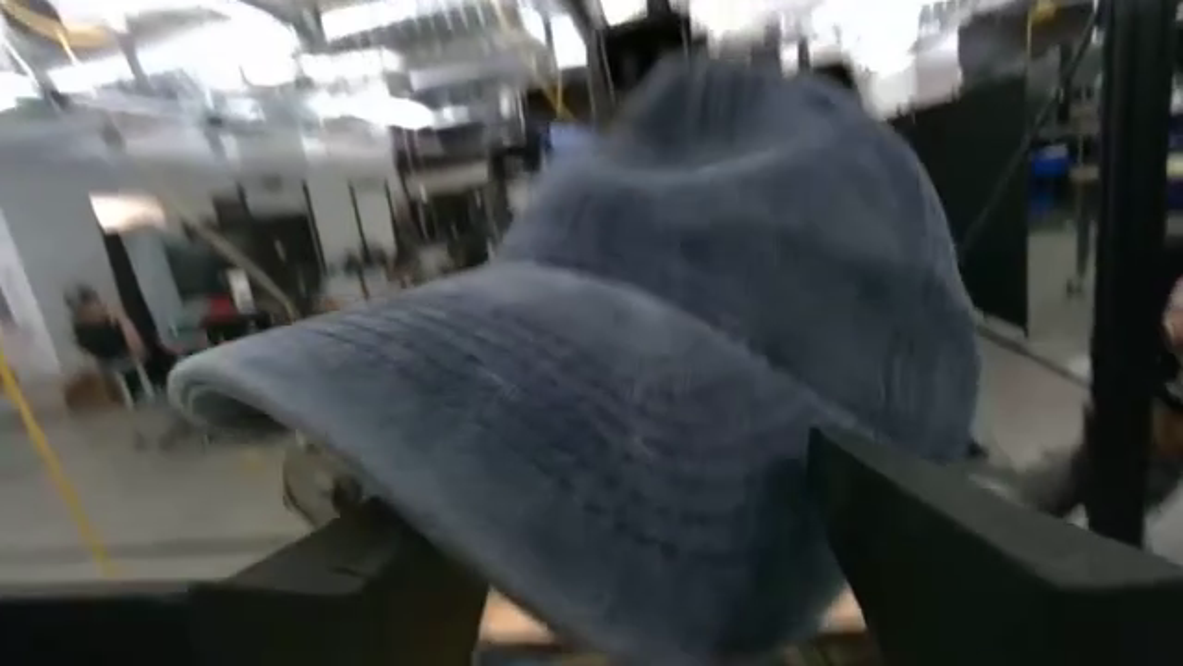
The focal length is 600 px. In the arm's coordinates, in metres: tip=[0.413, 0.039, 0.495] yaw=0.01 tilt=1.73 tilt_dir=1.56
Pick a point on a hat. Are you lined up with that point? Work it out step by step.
Hat: at (573, 400)
Where the gripper would land if lowered straight down: (651, 443)
Error right in the image ≈ -0.011 m
Error up in the image ≈ -0.014 m (as if seen from straight overhead; perspective puts the point's pixel above the landing spot)
Image right, in the arm's axes = (cos(yaw), sin(yaw)) = (cos(0.01), sin(0.01)) = (1.000, 0.010)
Image up, in the arm's axes = (-sin(yaw), cos(yaw)) = (-0.010, 1.000)
Move = error right × image right + error up × image up = -0.011 × (1.000, 0.010) + (-0.014) × (-0.010, 1.000) = (-0.011, -0.014) m
Goal = tip + move = (0.413, 0.039) + (-0.011, -0.014) = (0.402, 0.025) m
Length of the move = √((-0.011)² + (-0.014)²) = 0.018 m
Lined up (within 0.02 m)? 0.018 < 0.02, so yes
